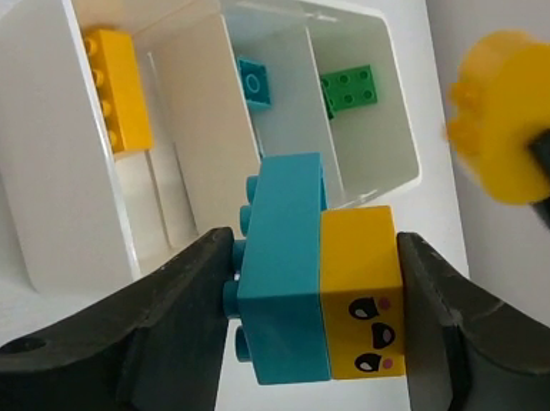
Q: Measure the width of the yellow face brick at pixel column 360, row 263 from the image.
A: 1.8 centimeters
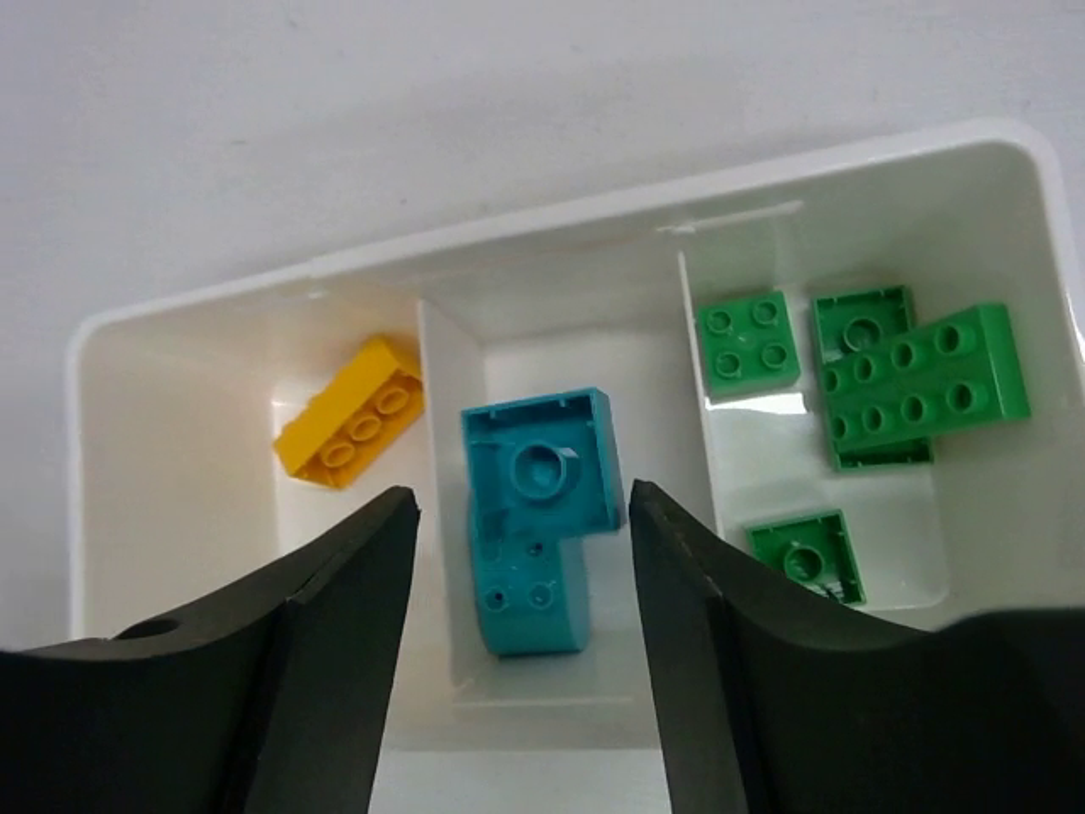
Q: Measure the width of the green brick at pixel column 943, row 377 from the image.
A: 3.0 centimeters
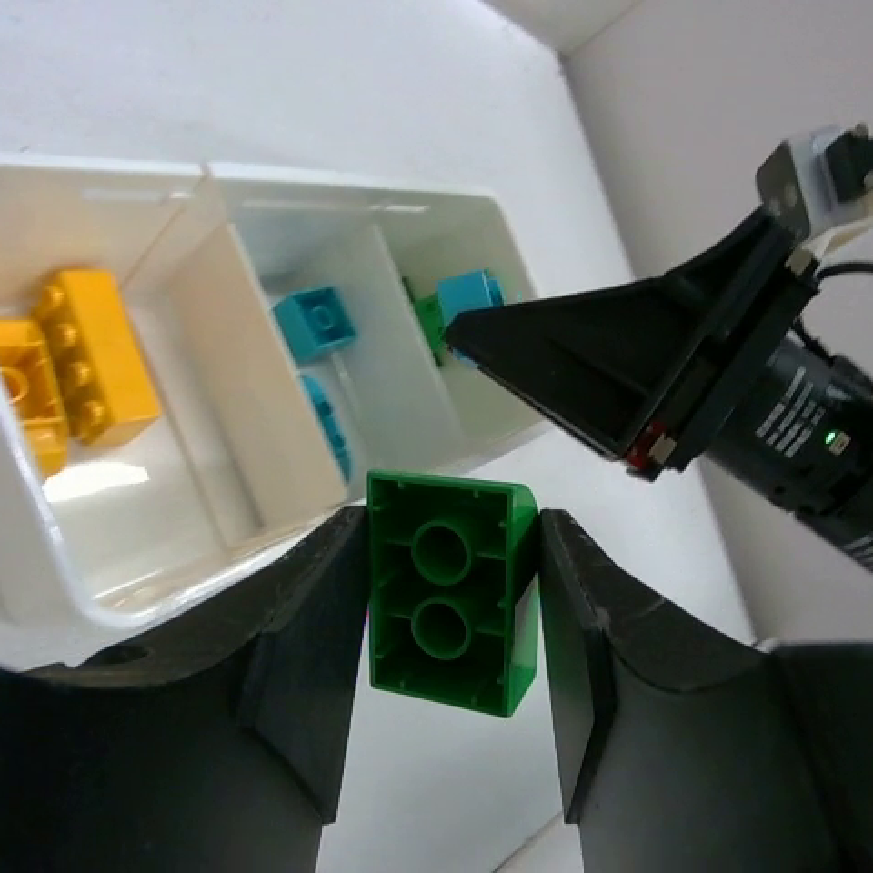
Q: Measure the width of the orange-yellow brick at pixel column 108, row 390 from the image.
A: 3.0 centimeters
